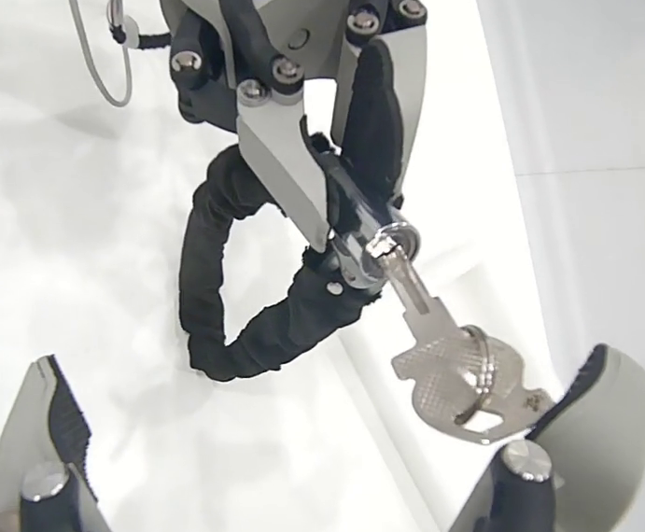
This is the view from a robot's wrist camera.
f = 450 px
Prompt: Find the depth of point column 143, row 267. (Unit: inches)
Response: 14.5 in.

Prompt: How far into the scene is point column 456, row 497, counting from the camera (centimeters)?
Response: 40.2 cm.

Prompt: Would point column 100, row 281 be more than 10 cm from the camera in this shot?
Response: Yes.

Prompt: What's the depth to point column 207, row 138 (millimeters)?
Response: 409 mm.

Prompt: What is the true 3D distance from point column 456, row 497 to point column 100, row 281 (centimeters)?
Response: 37.8 cm.

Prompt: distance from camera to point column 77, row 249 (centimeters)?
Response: 35.5 cm.

